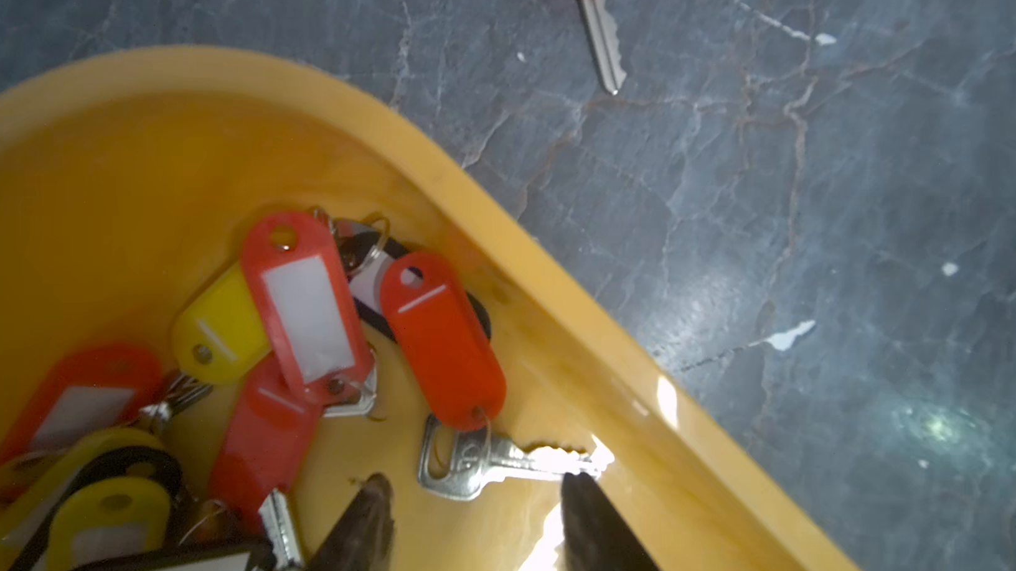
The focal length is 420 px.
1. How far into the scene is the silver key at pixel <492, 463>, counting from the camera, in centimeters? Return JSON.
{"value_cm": 11.9}
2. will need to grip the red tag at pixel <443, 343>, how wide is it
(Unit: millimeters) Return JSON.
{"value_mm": 22}
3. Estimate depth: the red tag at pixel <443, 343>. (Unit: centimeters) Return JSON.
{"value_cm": 11.2}
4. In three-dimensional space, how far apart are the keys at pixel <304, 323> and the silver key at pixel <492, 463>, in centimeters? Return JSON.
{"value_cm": 6.4}
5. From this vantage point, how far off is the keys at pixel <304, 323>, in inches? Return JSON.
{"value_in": 4.1}
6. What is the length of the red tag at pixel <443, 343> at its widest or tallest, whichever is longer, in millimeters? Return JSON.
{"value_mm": 48}
